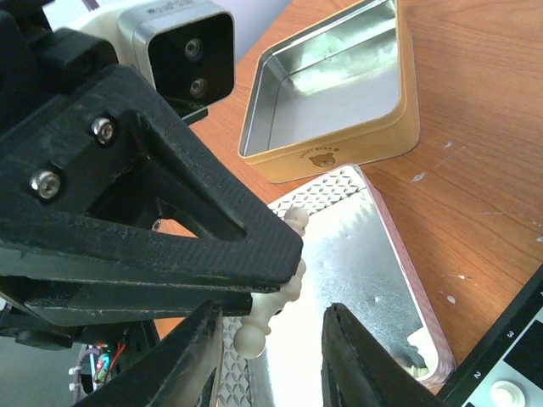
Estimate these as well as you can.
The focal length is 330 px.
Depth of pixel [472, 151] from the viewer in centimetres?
27.9 cm

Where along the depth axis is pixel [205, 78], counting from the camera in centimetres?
14.9 cm

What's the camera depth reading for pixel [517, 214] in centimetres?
23.8 cm

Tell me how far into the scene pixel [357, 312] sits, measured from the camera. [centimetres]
27.1 cm

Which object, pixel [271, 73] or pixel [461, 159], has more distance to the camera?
pixel [271, 73]

